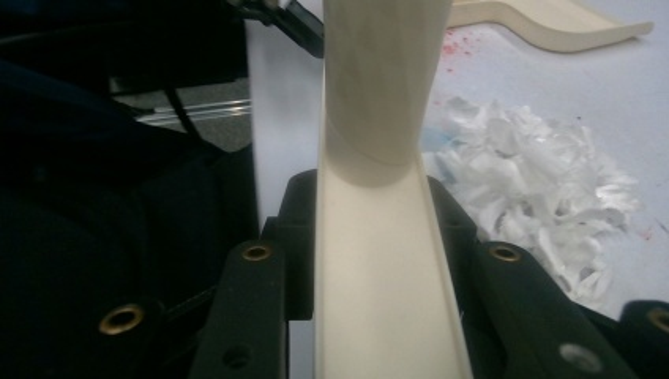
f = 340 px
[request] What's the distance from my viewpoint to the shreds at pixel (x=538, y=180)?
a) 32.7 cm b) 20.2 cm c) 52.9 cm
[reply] b
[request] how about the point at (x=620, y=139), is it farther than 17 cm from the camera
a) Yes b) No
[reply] a
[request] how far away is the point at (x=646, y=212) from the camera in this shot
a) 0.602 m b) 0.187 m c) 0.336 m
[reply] b
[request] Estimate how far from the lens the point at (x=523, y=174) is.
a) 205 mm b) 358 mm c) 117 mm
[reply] a
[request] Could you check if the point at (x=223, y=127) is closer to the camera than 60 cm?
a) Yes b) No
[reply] b
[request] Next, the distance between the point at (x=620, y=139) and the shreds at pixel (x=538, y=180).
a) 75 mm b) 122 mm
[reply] a
